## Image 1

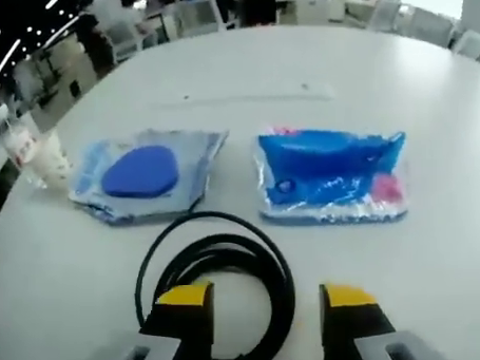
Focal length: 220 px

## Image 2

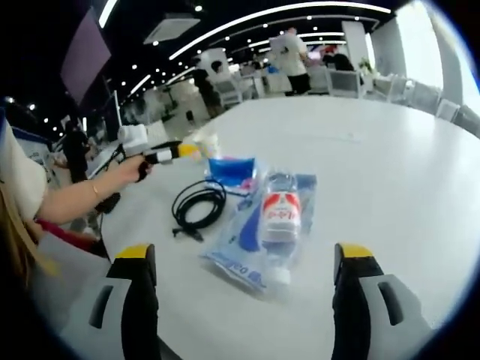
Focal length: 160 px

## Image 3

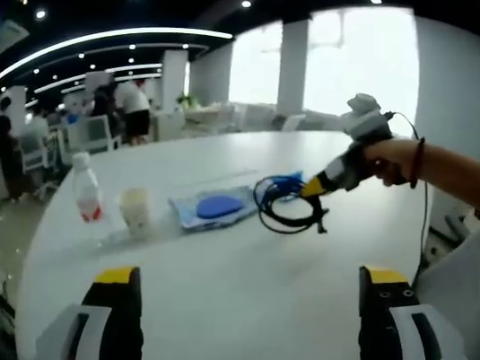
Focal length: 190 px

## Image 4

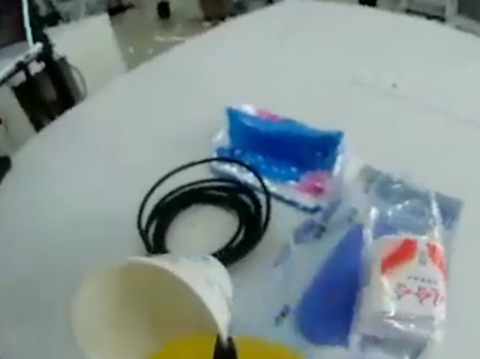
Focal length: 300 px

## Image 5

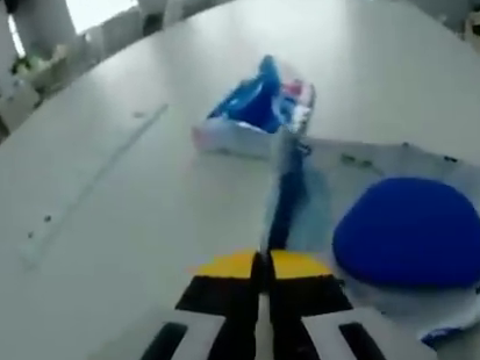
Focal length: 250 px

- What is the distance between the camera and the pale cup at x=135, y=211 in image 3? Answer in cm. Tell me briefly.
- The camera is 29.0 centimetres from the pale cup at x=135, y=211 in image 3.
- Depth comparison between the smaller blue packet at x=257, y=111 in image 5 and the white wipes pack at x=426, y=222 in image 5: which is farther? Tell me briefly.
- It would be the smaller blue packet.
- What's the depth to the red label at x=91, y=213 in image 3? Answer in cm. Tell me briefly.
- Close to 24.5 centimetres.
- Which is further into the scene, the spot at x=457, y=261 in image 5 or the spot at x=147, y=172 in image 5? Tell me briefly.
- The spot at x=147, y=172 in image 5, I'd say.
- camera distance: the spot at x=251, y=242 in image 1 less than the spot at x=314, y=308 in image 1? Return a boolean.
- false
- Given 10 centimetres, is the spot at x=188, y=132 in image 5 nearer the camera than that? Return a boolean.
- false
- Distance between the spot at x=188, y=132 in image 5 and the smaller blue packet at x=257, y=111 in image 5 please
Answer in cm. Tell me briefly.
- Best guess: 8.6 centimetres.
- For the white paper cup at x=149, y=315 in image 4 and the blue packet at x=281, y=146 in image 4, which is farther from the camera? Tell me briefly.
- The blue packet is more distant.
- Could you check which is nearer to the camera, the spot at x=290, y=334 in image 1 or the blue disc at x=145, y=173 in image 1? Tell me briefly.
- The spot at x=290, y=334 in image 1 is nearer.
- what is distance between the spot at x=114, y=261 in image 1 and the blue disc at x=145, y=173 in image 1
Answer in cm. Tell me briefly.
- Around 10.1 centimetres, point to point.
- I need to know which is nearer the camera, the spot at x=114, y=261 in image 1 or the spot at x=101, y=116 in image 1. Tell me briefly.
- Closer: the spot at x=114, y=261 in image 1
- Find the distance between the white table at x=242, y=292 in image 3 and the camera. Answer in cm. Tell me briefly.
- That's 23.3 centimetres.
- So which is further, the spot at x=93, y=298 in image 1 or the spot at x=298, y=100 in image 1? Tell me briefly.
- The spot at x=298, y=100 in image 1 is farther.
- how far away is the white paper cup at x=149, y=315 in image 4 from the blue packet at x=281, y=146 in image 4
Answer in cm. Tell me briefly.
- The distance is about 21.5 centimetres.
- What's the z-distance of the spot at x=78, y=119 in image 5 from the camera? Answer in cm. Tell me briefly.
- 39.7 centimetres, roughly.
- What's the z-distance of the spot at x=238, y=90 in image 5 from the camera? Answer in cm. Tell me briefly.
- Roughly 24.1 centimetres.
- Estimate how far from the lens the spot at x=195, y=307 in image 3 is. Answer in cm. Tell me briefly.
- Looks like 20.5 centimetres.
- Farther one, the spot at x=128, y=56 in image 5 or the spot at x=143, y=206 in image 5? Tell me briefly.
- The spot at x=128, y=56 in image 5.
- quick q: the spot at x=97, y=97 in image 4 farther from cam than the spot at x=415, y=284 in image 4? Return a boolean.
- true
